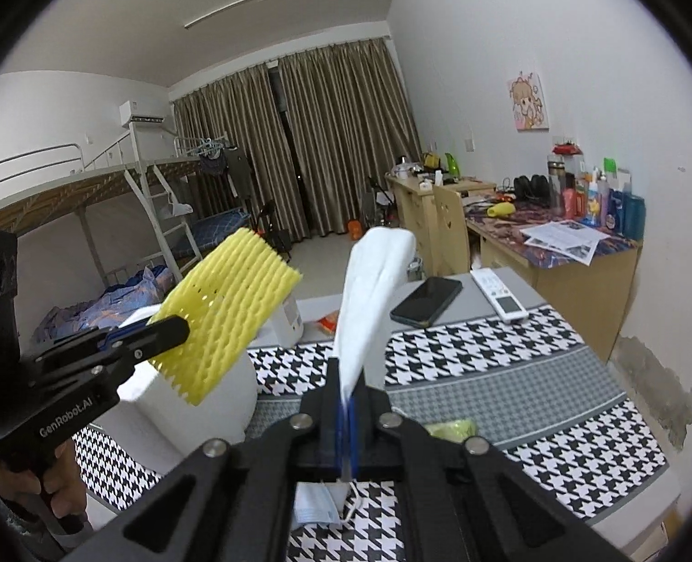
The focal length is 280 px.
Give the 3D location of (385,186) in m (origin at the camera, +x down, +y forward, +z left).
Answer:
(-1.272, 3.597, -0.533)

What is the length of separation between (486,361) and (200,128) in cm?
442.8

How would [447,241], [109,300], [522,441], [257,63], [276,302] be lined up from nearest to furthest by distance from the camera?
[276,302]
[522,441]
[447,241]
[109,300]
[257,63]

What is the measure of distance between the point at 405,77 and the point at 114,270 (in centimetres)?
401.3

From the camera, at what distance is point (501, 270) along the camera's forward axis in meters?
0.56

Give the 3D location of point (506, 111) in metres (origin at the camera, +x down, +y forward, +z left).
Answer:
(-0.998, 1.217, -0.932)

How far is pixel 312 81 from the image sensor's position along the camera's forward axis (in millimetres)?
3059

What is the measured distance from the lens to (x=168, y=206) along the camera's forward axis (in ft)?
6.14

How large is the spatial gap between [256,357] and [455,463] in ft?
1.46

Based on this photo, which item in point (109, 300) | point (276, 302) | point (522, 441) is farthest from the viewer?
point (109, 300)

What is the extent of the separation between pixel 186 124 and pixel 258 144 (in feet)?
4.22

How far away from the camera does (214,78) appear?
9.751 feet

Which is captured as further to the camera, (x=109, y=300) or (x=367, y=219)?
(x=367, y=219)

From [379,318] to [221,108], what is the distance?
432.4cm

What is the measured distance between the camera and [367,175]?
142.20 inches

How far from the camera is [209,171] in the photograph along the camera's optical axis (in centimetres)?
265.2

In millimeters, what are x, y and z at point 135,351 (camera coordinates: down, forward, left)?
(36, 115, 112)

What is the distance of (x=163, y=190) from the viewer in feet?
9.65

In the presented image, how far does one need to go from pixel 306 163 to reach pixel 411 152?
1417 millimetres

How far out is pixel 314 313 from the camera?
21.86 inches

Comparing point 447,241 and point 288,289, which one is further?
point 447,241

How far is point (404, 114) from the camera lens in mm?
3221

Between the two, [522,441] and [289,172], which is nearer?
[522,441]
